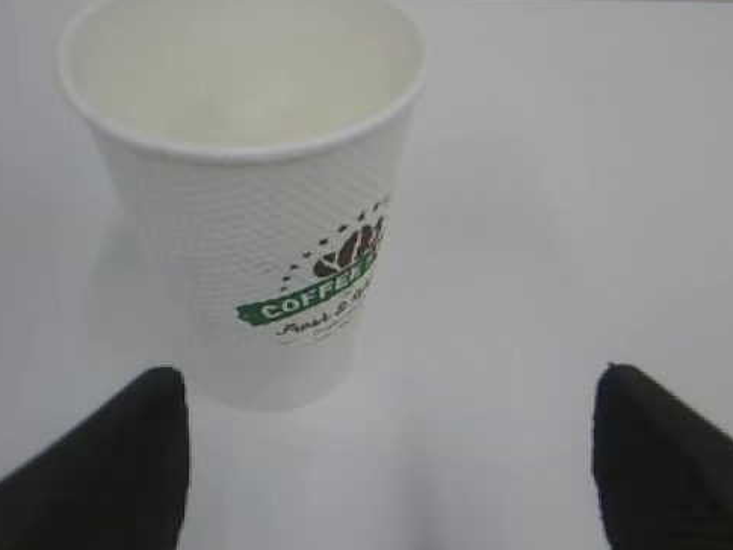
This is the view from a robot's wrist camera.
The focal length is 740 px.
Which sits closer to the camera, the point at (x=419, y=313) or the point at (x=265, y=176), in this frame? point at (x=265, y=176)
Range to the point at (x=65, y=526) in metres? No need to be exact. 0.08
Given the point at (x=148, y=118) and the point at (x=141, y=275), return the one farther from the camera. point at (x=141, y=275)
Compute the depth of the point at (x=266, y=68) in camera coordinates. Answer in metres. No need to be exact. 0.22
